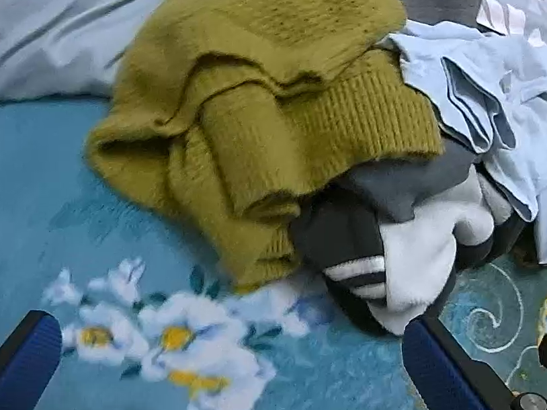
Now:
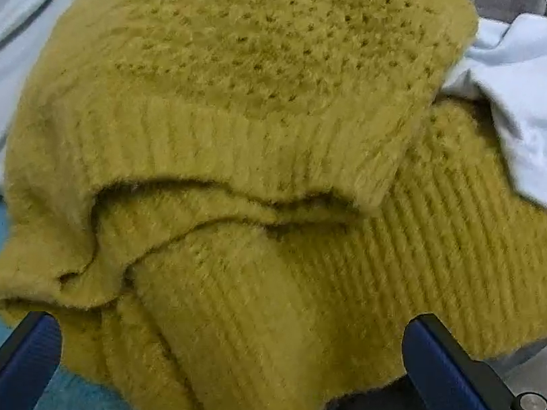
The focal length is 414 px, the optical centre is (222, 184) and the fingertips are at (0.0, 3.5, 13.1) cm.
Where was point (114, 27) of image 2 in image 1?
out of view
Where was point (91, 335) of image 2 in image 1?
[157, 171]
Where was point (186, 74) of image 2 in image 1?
[247, 19]
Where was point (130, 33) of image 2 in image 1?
out of view
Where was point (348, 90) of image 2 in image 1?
[324, 39]
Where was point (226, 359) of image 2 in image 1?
[249, 144]
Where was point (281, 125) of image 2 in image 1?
[289, 51]
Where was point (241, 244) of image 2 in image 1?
[263, 96]
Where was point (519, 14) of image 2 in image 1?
[442, 21]
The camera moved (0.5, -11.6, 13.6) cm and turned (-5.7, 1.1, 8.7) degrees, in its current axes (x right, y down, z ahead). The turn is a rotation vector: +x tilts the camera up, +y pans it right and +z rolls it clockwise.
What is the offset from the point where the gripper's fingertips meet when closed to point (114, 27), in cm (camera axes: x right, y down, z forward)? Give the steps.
In image 1: out of view, so can't triangulate
Depth ~ 14.9 cm
Right of the camera ~ -4.2 cm
Down from the camera ~ -6.1 cm
Offset = (right, down, depth) - fingertips = (-4.2, -6.1, 14.9) - (0.0, 3.5, 13.1) = (-4.2, -9.6, 1.8) cm
If I closed now, would that point be between the fingertips? no
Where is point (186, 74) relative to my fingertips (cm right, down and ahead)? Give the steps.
In image 1: (247, 19)
Lens distortion: too large to triangulate
Depth ~ 14.6 cm
Right of the camera = (x - centre x) * depth / focal length = (186 - 222) * 14.6 / 414 = -1.3 cm
Down from the camera = (y - centre y) * depth / focal length = (74 - 184) * 14.6 / 414 = -3.9 cm
Offset = (right, down, depth) - fingertips = (-1.3, -3.9, 14.6) - (0.0, 3.5, 13.1) = (-1.3, -7.4, 1.5) cm
If I closed now, would that point be between the fingertips? no
